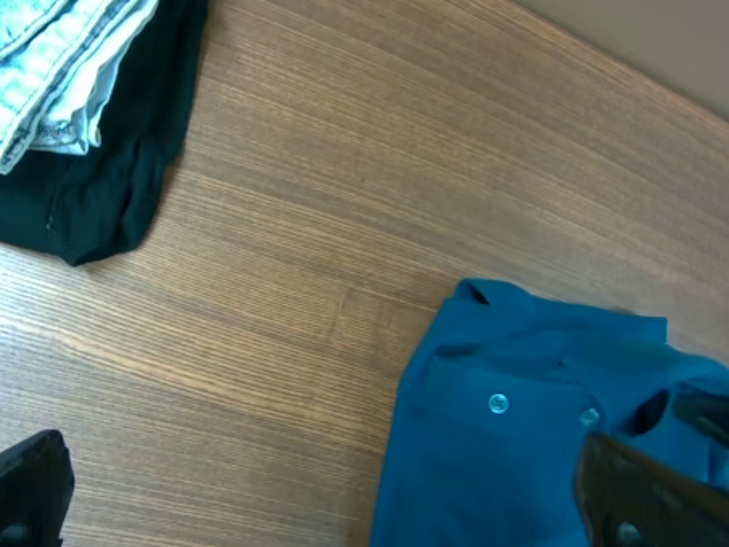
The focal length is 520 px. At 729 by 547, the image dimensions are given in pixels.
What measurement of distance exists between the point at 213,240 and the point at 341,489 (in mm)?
189

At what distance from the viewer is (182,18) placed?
0.335m

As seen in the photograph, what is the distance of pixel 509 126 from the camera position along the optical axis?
437mm

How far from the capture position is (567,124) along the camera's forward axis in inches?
18.02

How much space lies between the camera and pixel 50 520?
0.085 meters

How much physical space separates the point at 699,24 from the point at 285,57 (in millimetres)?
329

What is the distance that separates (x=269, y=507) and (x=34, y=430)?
151 millimetres

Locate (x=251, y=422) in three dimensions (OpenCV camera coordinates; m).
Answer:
(-0.074, 0.097, 0.336)

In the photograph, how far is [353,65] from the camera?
39.4cm

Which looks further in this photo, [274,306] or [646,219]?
[646,219]

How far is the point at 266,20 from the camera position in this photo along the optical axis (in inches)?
14.74

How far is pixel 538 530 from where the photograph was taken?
1.242 ft

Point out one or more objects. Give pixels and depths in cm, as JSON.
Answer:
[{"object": "black cloth", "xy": [119, 161], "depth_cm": 29.9}]

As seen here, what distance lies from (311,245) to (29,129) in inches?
7.17

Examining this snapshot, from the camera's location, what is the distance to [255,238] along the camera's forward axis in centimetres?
35.2

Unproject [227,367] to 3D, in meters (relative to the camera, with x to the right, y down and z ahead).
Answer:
(-0.089, 0.061, 0.335)

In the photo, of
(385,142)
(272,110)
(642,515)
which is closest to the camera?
(642,515)

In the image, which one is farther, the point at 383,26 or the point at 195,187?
the point at 383,26
